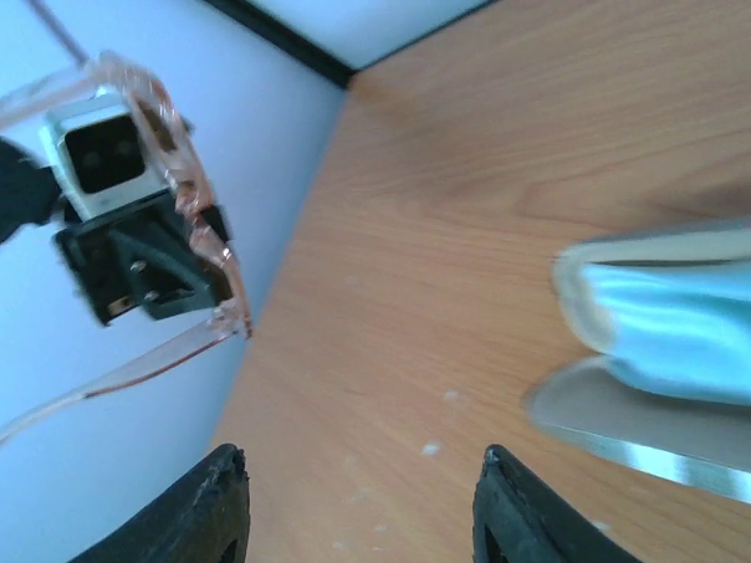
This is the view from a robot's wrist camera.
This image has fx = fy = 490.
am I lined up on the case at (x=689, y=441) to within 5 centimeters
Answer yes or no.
No.

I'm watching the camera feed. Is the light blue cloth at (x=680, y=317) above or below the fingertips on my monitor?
Above.

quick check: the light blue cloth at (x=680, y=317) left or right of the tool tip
Right.

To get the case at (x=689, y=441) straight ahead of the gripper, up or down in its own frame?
Down.

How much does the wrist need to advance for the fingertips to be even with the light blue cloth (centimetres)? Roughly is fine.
11 centimeters.

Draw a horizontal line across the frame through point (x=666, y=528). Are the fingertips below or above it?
Above.

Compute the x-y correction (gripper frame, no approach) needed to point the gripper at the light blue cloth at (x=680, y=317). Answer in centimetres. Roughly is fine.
13 centimeters to the right and 3 centimeters down.

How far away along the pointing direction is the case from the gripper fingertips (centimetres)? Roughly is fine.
6 centimeters.

